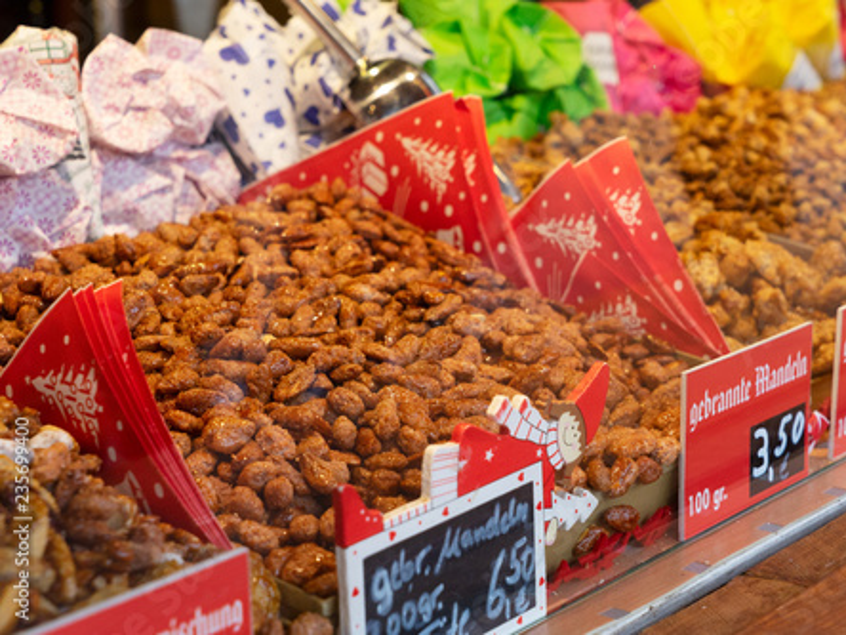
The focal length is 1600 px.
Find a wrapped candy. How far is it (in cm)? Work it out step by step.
Pixel: (155, 130)
Endpoints: (143, 35), (170, 220)
Size in pixels = sqrt((170 - 143)**2 + (220 - 35)**2) = 187 px
Physical size ~ 16.4 cm
Depth = focal length * physical size / size in pixels = 1600 * 16.4 / 187 = 140.3 cm
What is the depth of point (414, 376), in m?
1.146
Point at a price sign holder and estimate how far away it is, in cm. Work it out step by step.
Pixel: (744, 430)
Endpoints: (692, 536), (803, 325)
Size in pixels = sqrt((803 - 692)**2 + (536 - 325)**2) = 238 px
Physical size ~ 18.2 cm
Depth = focal length * physical size / size in pixels = 1600 * 18.2 / 238 = 122.4 cm
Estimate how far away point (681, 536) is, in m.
1.205
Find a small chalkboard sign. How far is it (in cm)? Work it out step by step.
Pixel: (450, 552)
Endpoints: (342, 622), (542, 491)
Size in pixels = sqrt((542 - 342)**2 + (622 - 491)**2) = 239 px
Physical size ~ 15.4 cm
Depth = focal length * physical size / size in pixels = 1600 * 15.4 / 239 = 103.1 cm
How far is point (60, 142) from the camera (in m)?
1.304
